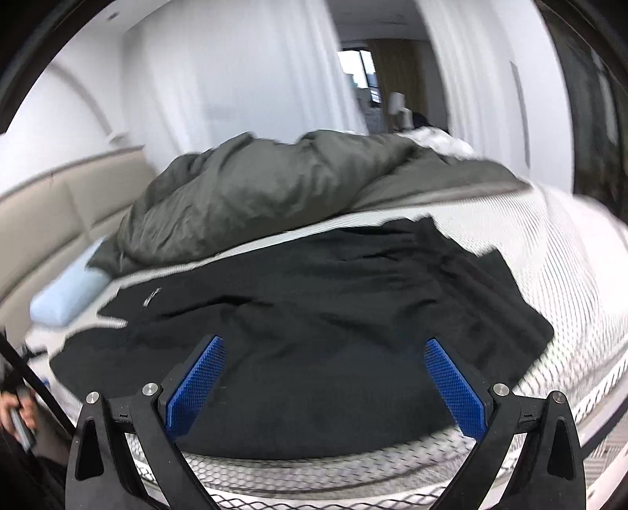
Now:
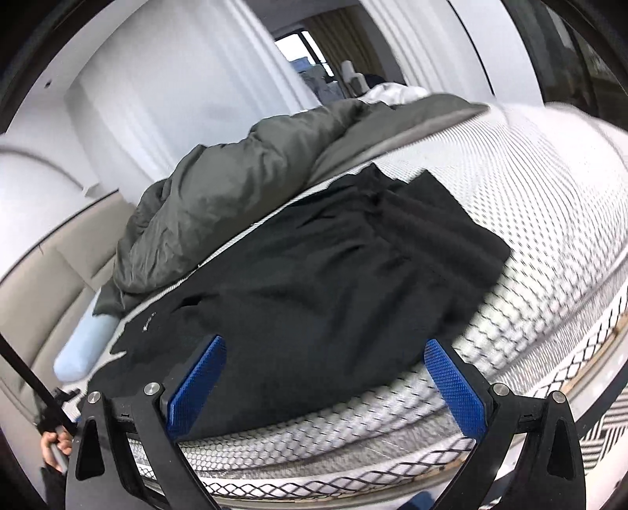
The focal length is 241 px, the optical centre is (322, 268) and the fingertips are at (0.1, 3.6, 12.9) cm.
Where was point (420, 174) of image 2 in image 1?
[490, 248]
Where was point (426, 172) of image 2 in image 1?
[495, 249]
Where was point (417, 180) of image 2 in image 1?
[487, 252]
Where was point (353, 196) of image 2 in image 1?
[420, 247]
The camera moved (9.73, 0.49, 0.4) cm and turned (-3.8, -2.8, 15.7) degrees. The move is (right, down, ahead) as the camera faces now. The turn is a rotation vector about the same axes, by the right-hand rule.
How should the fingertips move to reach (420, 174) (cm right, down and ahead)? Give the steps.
Same point in image 1: (490, 248)
Lens distortion: too large to triangulate
Depth by eye ≈ 21.8 cm
Right of the camera ≈ 9.9 cm
Down from the camera ≈ -9.5 cm
From the fingertips = (right, down, depth) − fingertips = (9.9, -9.5, 21.8) − (0.1, 3.6, 12.9) = (9.8, -13.1, 8.9) cm
Would the fingertips close on that exact spot? no
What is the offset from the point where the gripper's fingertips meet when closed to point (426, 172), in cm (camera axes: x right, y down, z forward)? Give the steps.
Same point in image 1: (495, 249)
Lens distortion: too large to triangulate
Depth by eye ≈ 21.5 cm
Right of the camera ≈ 10.5 cm
Down from the camera ≈ -9.8 cm
From the fingertips = (right, down, depth) − fingertips = (10.5, -9.8, 21.5) − (0.1, 3.6, 12.9) = (10.4, -13.4, 8.6) cm
Would the fingertips close on that exact spot? no
